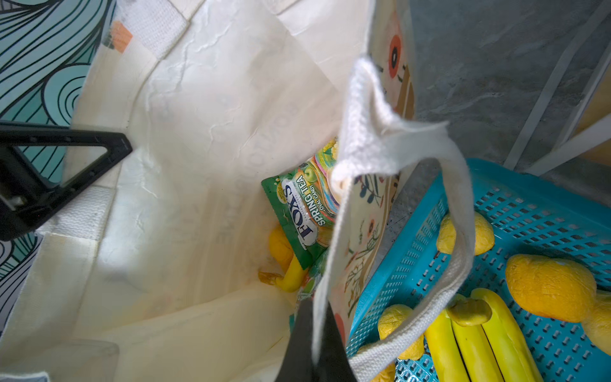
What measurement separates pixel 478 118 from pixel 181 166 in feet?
1.310

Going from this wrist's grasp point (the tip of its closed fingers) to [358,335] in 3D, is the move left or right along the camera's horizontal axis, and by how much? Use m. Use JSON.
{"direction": "right", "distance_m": 0.056}

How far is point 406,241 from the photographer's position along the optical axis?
0.230 meters

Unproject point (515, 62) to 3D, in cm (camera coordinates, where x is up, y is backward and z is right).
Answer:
(17.0, -31.0, 29.2)

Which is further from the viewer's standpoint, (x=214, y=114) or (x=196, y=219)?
(x=196, y=219)

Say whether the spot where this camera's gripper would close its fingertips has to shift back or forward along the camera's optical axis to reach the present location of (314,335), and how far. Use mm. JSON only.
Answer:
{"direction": "back", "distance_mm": 25}

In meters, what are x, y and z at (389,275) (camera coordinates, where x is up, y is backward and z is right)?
(-0.088, -0.230, 0.081)

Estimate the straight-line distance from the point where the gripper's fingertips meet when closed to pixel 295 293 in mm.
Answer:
220

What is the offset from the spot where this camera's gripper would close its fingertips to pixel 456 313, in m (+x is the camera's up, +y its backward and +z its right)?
(-0.059, -0.105, 0.134)

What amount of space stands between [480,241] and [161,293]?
0.356m

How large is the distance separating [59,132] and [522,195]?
14.94 inches

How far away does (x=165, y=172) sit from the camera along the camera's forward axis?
0.702 ft

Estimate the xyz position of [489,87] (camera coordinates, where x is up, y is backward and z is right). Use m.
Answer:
(0.140, -0.317, 0.260)

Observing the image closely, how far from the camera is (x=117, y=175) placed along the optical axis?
18.1 cm

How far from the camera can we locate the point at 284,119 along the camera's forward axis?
0.286 m

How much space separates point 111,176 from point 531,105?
0.490m

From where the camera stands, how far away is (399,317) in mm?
267

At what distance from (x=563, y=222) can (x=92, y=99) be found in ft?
1.339

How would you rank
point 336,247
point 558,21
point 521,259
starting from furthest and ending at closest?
point 558,21 > point 521,259 > point 336,247

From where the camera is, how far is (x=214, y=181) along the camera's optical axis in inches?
10.34

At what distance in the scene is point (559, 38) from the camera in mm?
295

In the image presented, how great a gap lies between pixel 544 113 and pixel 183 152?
452 mm

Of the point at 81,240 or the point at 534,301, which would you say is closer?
the point at 81,240

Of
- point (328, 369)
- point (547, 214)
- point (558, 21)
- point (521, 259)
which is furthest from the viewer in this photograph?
point (558, 21)

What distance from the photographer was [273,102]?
26.4 cm

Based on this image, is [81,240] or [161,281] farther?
[161,281]

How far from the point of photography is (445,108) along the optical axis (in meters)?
0.336
